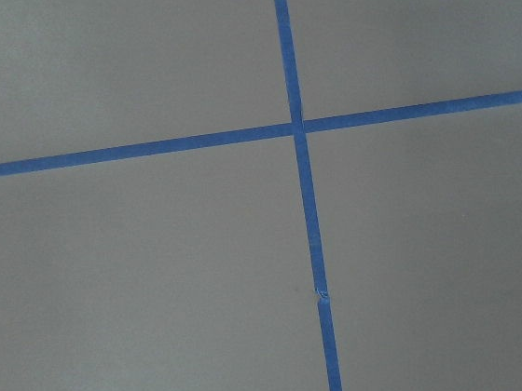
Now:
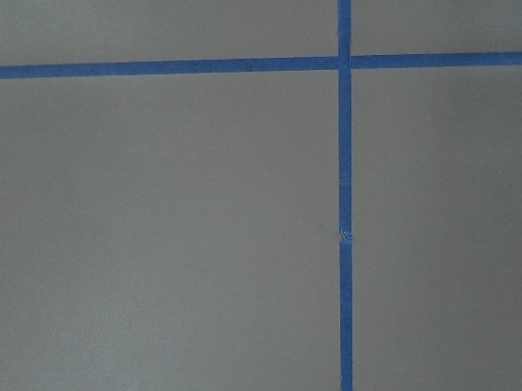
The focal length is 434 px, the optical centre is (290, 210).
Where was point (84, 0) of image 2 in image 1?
[38, 97]
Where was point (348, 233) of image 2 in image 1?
[324, 292]
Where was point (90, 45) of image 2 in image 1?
[49, 139]
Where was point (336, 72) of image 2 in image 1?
[291, 137]
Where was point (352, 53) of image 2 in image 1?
[305, 118]
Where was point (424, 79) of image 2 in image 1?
[377, 135]
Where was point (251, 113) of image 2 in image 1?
[213, 186]
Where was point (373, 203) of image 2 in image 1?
[344, 259]
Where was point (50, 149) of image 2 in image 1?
[18, 245]
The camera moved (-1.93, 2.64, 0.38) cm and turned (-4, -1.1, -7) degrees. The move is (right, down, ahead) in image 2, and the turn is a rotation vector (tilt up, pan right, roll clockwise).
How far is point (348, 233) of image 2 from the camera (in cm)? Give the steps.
Match in image 1: (324, 292)
Lens distortion: small
Corrected for the turn = (324, 292) rotated by (4, 1.1, 7) degrees = (324, 265)
Shift in y = 265 - 233 = 32 px
Pixels from centre = 265 - 210 = 55 px
Depth = (focal length * move down - pixels from centre * move ahead) / shift = (434 * 2.64 - 55 * 0.38) / 32 = (1145.76 - 20.9) / 32 = 1124.86 / 32 = 35.2 cm
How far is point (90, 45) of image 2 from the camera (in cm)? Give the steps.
Match in image 1: (49, 139)
Lens distortion: small
Corrected for the turn = (49, 139) rotated by (4, 1.1, 7) degrees = (68, 80)
Shift in y = 80 - 45 = 35 px
Pixels from centre = 80 - 210 = -130 px
Depth = (focal length * move down - pixels from centre * move ahead) / shift = (434 * 2.64 - (-130) * 0.38) / 35 = (1145.76 - (-49.4)) / 35 = 1195.16 / 35 = 34.1 cm
